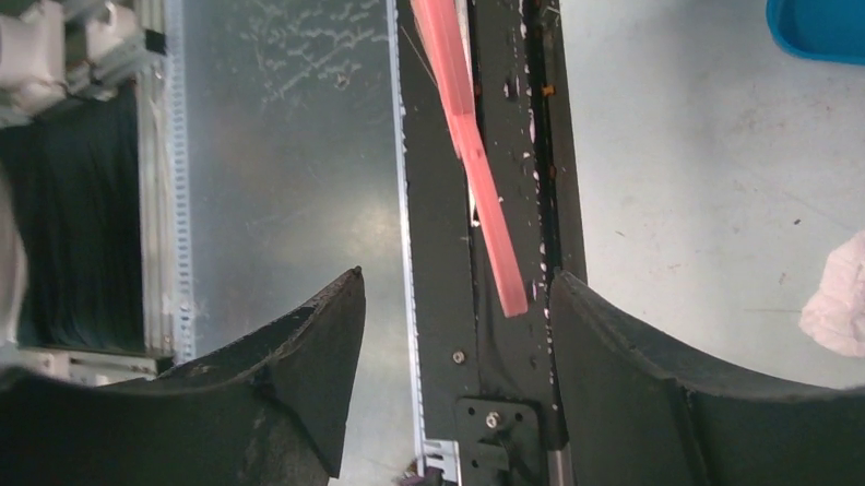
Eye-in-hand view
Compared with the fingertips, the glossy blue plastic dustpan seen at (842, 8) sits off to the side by twenty-one centimetres to the right.
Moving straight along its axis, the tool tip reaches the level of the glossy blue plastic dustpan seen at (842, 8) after seventeen centimetres.
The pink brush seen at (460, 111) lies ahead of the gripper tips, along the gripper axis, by six centimetres.
